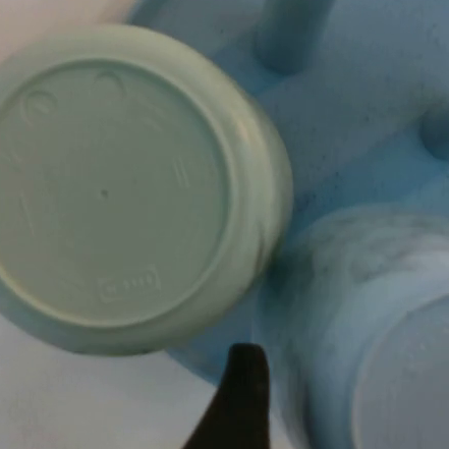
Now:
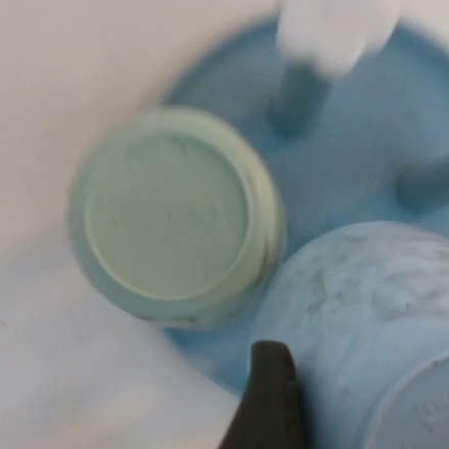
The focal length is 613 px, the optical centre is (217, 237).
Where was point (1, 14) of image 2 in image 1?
out of view
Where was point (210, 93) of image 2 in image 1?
[179, 17]
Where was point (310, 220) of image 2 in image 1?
[310, 176]
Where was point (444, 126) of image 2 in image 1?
out of view
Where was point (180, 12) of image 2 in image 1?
out of view
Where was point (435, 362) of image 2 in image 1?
moved
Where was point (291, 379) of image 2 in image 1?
on the gripper
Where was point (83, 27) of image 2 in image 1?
out of view
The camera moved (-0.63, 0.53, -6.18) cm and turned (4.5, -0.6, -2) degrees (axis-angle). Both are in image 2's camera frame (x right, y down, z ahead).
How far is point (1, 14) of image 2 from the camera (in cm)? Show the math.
Same point in image 1: out of view, so can't triangulate
Depth: about 33.3 cm
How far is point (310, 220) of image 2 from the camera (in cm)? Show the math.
Same point in image 1: (310, 176)
Lens distortion: small
With the camera's turn undone = (310, 176) rotated by (-4.5, 0.6, 2) degrees = (317, 228)
Shift in y = 228 - 220 = 8 px, too small to triangulate
Depth: about 32.2 cm
